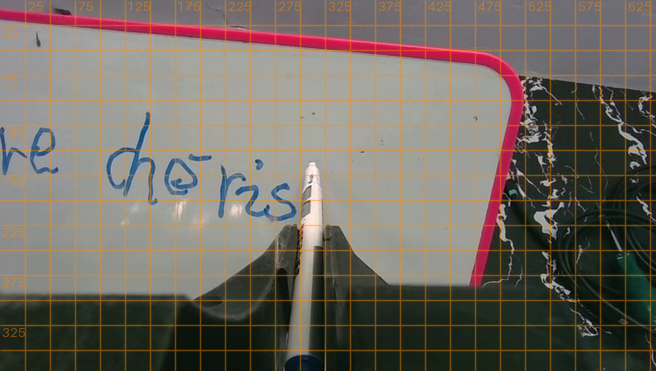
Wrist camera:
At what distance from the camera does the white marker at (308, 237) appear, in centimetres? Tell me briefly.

Close to 13.5 centimeters.

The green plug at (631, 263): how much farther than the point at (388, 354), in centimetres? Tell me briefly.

Around 33.8 centimeters deeper.

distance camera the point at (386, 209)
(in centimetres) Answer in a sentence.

It's 20.5 centimeters away.

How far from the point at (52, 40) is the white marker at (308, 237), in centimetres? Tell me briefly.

Somewhere around 20.6 centimeters.

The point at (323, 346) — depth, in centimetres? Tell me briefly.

Approximately 9.0 centimeters.

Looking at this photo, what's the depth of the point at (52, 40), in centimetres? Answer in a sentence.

It's about 21.7 centimeters away.

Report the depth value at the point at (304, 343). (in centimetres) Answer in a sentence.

It's about 8.8 centimeters away.

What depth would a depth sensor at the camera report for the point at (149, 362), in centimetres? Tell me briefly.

Around 3.2 centimeters.

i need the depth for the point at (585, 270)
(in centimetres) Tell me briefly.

Close to 38.9 centimeters.

